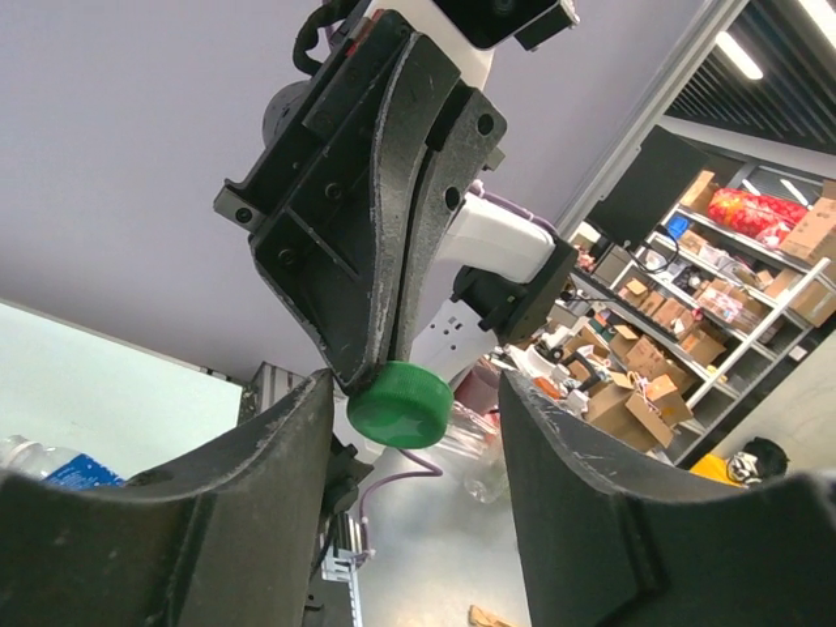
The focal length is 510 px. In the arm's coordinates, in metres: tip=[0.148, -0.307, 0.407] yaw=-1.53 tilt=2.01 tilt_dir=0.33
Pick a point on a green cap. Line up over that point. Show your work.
Green cap: pixel (401, 412)
Going straight down, the gripper lands: below the image
Gap right in the image ≈ -0.003 m
Gap up in the image ≈ -0.015 m, after correcting for the viewing angle (in raw pixels, the point is above the landing spot)
Image right, in the arm's axes = (cos(yaw), sin(yaw)) = (cos(-1.53), sin(-1.53)) = (0.041, -0.999)
Image up, in the arm's axes = (-sin(yaw), cos(yaw)) = (0.999, 0.041)
Move = gap right * image right + gap up * image up = -0.003 * (0.041, -0.999) + (-0.015) * (0.999, 0.041) = (-0.015, 0.002) m
Target = tip + move = (0.148, -0.307) + (-0.015, 0.002) = (0.133, -0.305) m
Length of the move = sqrt((-0.015)^2 + 0.002^2) = 0.015 m
Lined up to begin with (within 0.02 m)? 0.015 < 0.02, so yes
